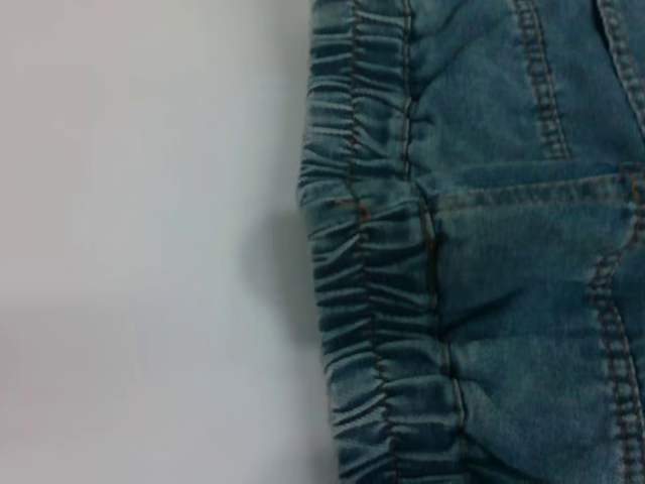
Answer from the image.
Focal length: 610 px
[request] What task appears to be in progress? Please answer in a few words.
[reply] Possibly handling or folding clothing.
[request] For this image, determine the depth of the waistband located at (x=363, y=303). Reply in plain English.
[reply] 211mm or so.
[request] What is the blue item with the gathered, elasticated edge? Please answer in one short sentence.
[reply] It is a denim garment, apparently a pair of trousers or shorts.
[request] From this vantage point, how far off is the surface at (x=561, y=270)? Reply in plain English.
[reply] Estimated at 217mm.
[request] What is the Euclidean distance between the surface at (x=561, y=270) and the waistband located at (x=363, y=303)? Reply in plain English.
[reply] Roughly 71mm in a straight line.
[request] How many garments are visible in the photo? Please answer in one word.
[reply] One.
